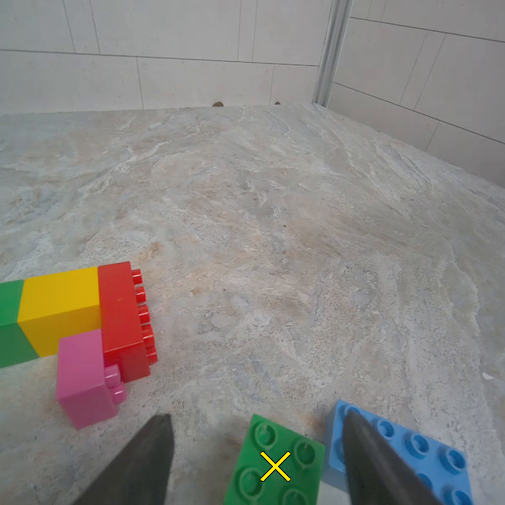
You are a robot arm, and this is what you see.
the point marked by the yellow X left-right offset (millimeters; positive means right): 6
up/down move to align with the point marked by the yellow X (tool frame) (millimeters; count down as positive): 25
